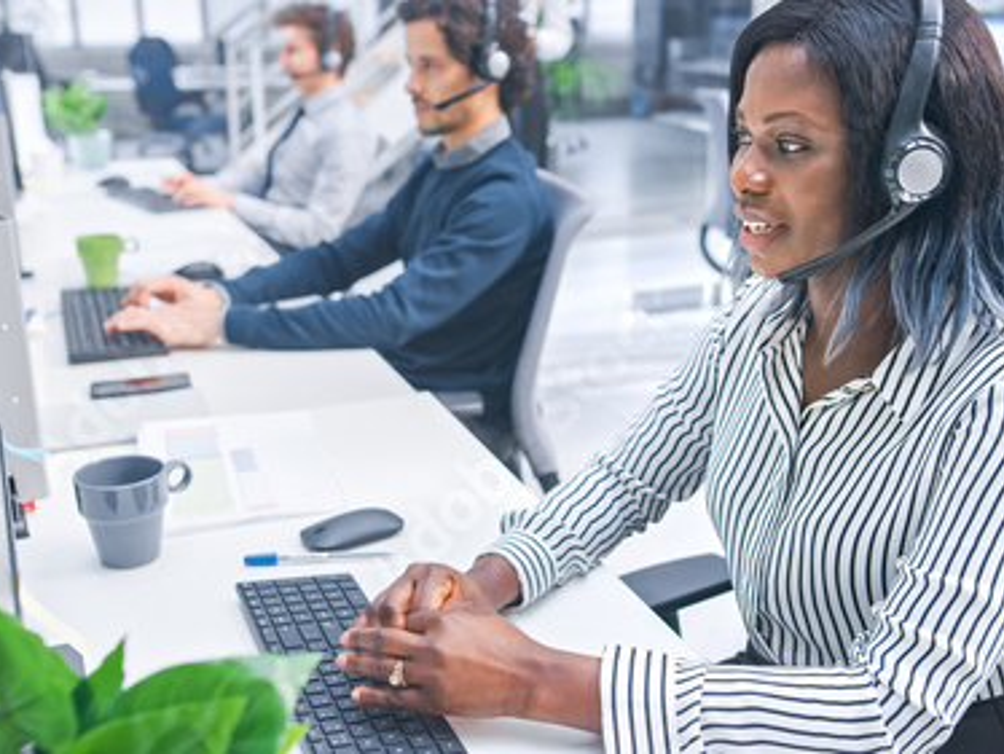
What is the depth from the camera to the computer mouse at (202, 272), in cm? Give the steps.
Opposite edges: (174, 272), (223, 272)
Actual size across the view ≈ 9.0 cm
Size in pixels = 223 − 174 = 49 px
Focal length ≈ 1170 px
Distance = focal length × actual size / size in pixels = 1170 × 9.0 / 49 = 214.9 cm
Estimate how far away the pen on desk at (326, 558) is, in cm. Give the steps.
Opposite edges: (242, 560), (390, 558)
Actual size across the view ≈ 14.3 cm
Size in pixels = √((390 − 242)² + (560 − 558)²) = 148 px
Distance = focal length × actual size / size in pixels = 1170 × 14.3 / 148 = 113.0 cm
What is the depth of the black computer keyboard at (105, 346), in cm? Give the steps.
Opposite edges: (66, 348), (167, 348)
Actual size across the view ≈ 15.1 cm
Size in pixels = 167 − 66 = 101 px
Distance = focal length × actual size / size in pixels = 1170 × 15.1 / 101 = 174.9 cm
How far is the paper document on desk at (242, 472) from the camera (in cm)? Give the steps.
Opposite edges: (139, 451), (315, 426)
Actual size across the view ≈ 20.0 cm
Size in pixels = √((315 − 139)² + (451 − 426)²) = 178 px
Distance = focal length × actual size / size in pixels = 1170 × 20.0 / 178 = 131.5 cm
